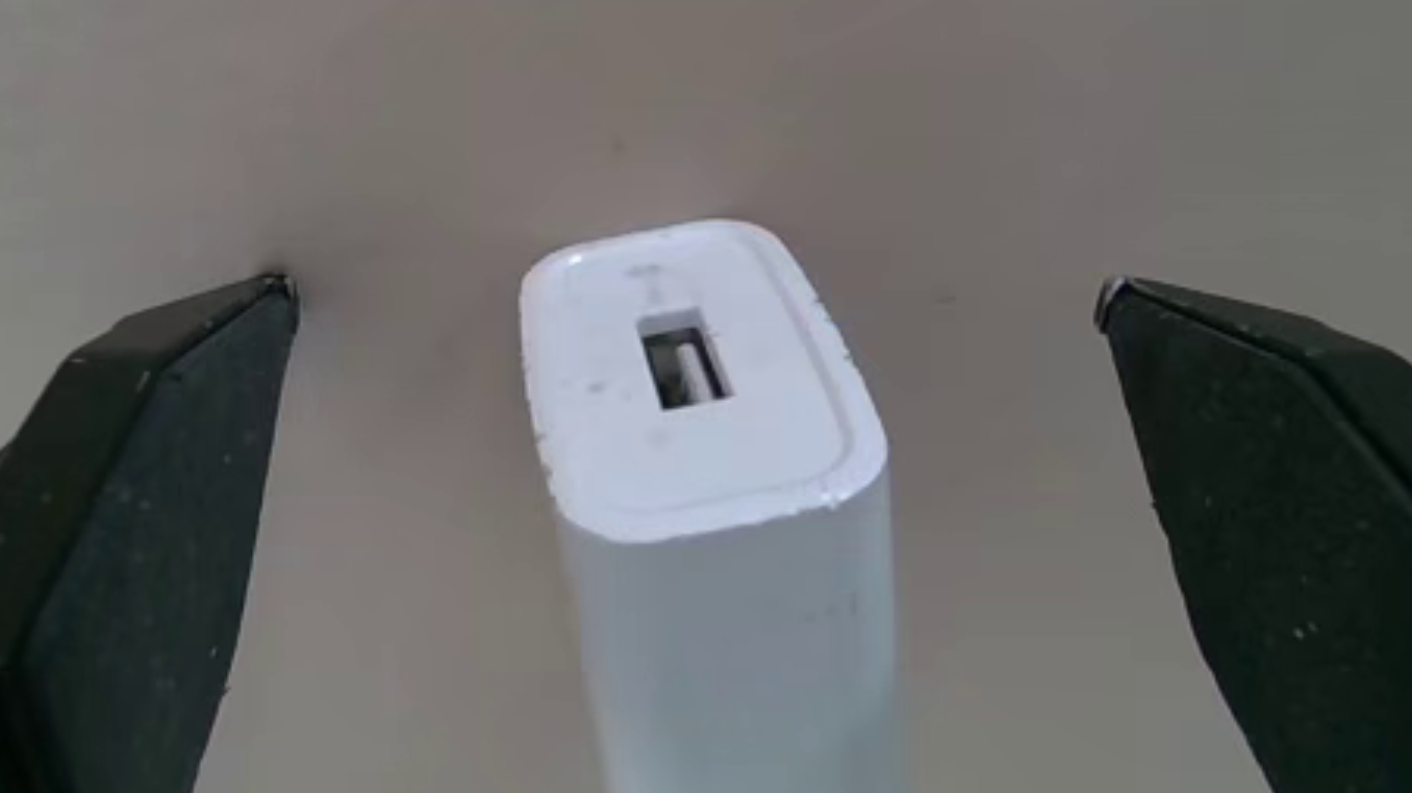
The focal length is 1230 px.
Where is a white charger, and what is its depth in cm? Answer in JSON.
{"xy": [710, 432], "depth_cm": 8.7}
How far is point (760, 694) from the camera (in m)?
0.084
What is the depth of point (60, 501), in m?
0.065
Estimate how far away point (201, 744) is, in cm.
8.1
